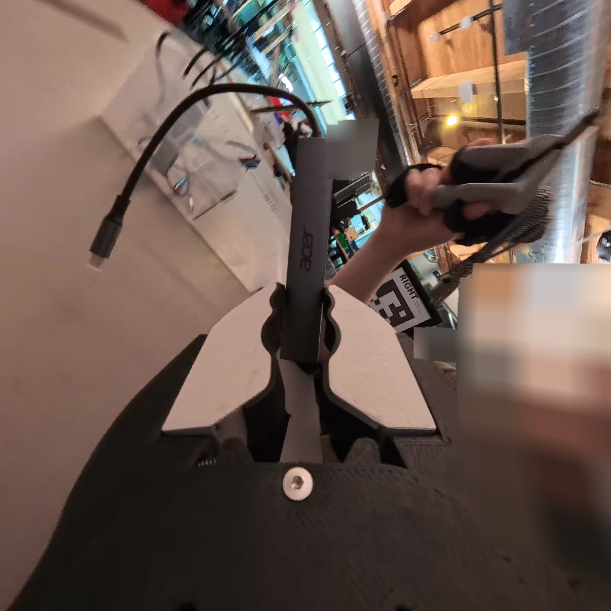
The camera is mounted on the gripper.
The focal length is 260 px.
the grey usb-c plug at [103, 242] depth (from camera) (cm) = 14
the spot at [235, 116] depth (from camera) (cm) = 43
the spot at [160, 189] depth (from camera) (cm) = 32
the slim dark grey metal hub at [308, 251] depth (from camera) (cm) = 13
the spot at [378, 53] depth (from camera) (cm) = 451
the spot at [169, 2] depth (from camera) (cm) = 301
